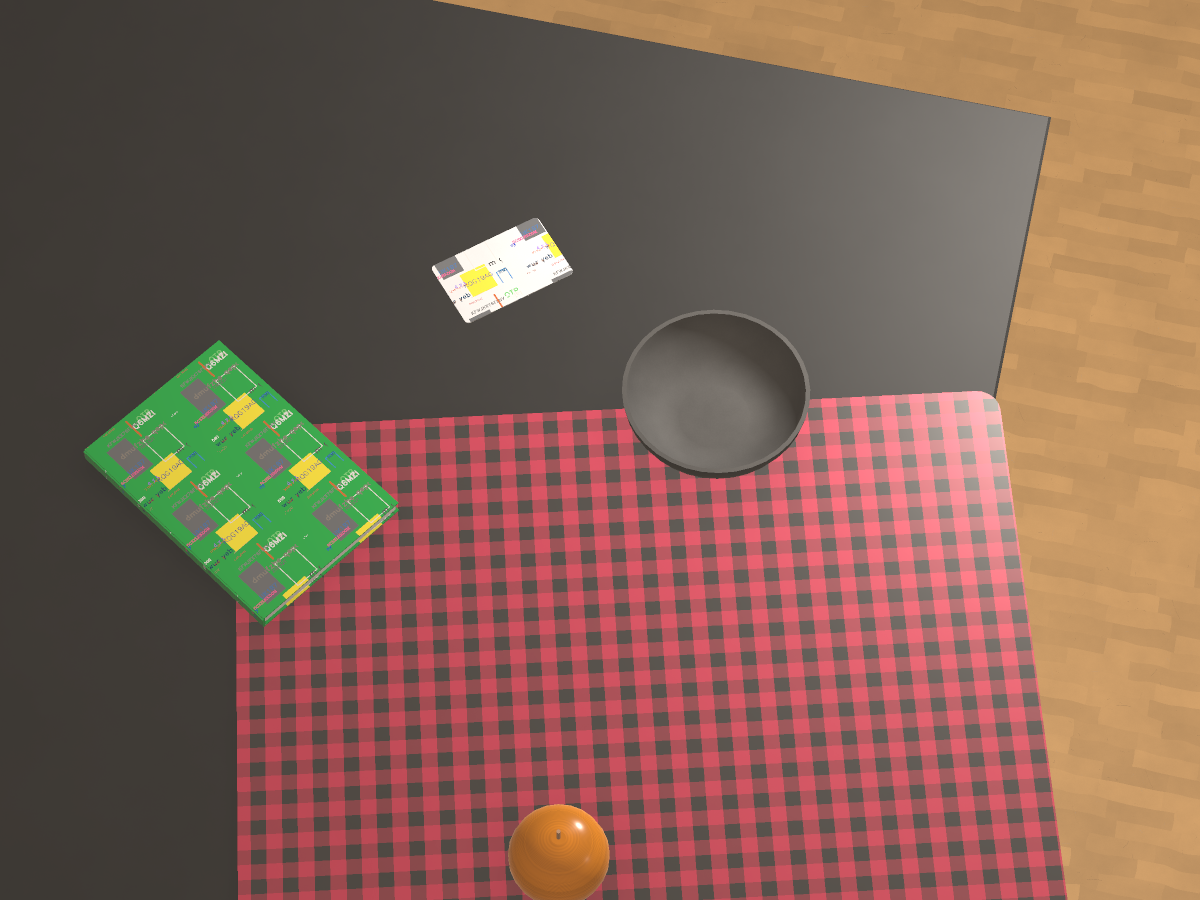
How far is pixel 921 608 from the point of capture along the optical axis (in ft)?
7.109

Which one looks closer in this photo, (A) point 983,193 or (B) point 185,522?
(B) point 185,522

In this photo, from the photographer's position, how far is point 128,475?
7.220 ft

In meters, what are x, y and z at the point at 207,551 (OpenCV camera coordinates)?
(-0.262, 0.068, 2.173)

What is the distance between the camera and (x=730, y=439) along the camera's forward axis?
2.224 m

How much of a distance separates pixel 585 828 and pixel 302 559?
11.24 inches

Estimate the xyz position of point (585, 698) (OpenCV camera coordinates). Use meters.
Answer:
(-0.009, 0.163, 2.134)

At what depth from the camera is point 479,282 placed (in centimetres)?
229.1

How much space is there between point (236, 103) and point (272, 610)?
1.373 ft

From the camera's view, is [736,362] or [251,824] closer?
[251,824]

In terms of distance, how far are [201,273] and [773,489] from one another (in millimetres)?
434

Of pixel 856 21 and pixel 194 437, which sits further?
pixel 856 21

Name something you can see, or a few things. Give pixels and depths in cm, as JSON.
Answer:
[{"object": "card", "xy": [502, 270], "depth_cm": 229.6}, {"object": "book", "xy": [241, 482], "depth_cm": 219.8}]

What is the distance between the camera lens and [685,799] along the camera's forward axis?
2100 millimetres

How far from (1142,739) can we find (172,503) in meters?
1.177

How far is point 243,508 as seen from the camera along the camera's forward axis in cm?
218.9

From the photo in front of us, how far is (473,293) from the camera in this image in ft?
7.501

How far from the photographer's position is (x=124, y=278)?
229.2 centimetres
